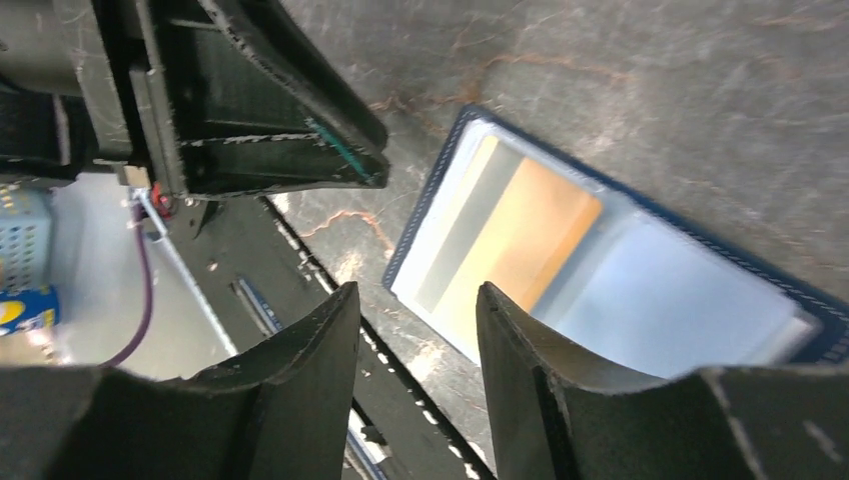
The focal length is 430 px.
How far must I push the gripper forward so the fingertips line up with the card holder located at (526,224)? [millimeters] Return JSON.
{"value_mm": 34}
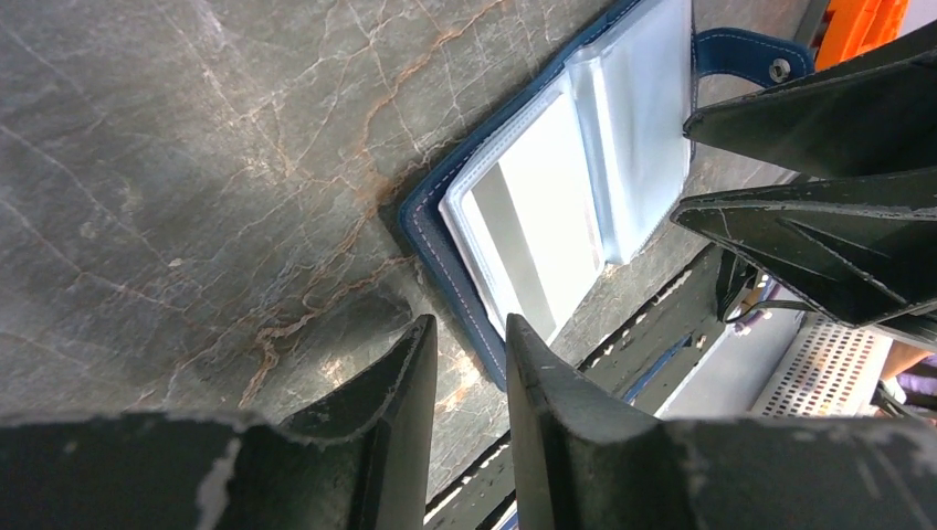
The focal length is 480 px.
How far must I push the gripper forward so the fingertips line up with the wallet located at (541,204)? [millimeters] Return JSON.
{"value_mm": 32}
